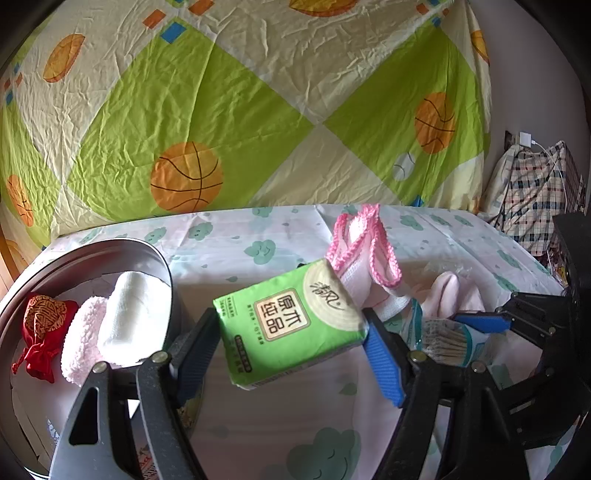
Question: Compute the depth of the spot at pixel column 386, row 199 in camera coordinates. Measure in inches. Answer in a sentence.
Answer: Relative to the camera, the spot at pixel column 386, row 199 sits at a depth of 18.7 in.

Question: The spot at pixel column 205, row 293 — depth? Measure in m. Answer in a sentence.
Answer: The spot at pixel column 205, row 293 lies at roughly 0.238 m from the camera.

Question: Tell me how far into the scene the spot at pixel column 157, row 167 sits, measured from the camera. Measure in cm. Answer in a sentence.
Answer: The spot at pixel column 157, row 167 sits 34.3 cm from the camera.

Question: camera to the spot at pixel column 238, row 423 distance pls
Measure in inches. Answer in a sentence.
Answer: From the viewpoint of this photo, the spot at pixel column 238, row 423 is 4.8 in away.

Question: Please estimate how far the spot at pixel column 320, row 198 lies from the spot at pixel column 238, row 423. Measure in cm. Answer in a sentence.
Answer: The spot at pixel column 320, row 198 and the spot at pixel column 238, row 423 are 42.9 cm apart.

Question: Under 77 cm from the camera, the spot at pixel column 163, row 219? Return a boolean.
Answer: True

